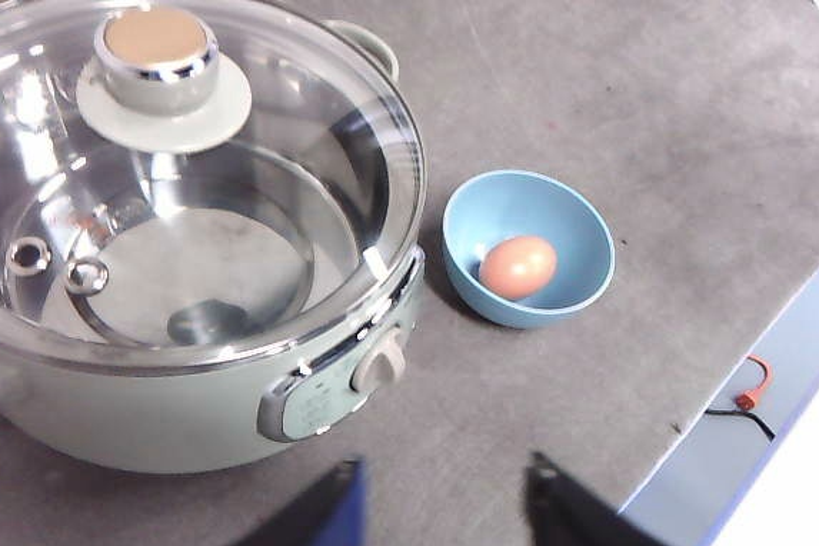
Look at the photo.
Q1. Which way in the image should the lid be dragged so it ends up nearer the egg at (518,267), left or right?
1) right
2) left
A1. 1) right

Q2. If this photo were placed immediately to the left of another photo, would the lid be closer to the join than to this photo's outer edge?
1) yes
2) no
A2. 2) no

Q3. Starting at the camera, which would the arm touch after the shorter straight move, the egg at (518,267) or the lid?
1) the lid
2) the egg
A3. 1) the lid

